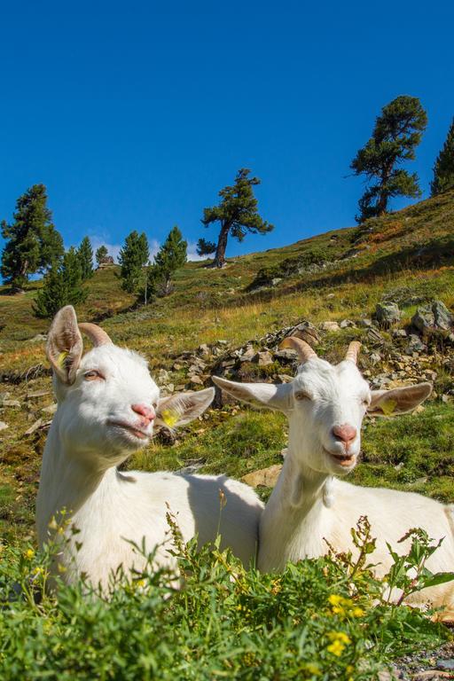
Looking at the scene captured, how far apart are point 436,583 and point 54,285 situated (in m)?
49.5

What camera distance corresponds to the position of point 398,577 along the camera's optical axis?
246cm

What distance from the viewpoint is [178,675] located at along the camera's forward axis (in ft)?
4.82

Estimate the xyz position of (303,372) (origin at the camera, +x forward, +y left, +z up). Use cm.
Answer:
(450, -66, -28)

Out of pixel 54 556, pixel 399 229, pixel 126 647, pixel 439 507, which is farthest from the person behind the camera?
pixel 399 229

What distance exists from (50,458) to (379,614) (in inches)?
97.1

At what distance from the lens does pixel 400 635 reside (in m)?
2.37

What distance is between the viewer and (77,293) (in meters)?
51.0

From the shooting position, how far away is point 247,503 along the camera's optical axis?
5125mm

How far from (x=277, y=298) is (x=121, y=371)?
22521 mm

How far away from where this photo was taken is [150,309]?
40.5 meters

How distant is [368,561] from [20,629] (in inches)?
133

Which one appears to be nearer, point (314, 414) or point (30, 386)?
point (314, 414)

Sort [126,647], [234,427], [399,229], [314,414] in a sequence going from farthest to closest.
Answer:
[399,229] > [234,427] > [314,414] > [126,647]

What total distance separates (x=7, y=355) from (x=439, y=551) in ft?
81.4

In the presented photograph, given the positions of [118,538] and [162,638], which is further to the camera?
[118,538]

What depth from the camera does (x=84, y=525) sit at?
3.49 metres

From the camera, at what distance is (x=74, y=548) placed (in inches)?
136

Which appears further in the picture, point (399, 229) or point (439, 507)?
point (399, 229)

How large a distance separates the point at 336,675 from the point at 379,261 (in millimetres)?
29389

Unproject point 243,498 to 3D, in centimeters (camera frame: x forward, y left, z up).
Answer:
(516, -16, -156)

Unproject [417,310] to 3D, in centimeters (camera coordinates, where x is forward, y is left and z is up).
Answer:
(1266, -460, 72)

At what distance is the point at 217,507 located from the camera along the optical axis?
4863 mm
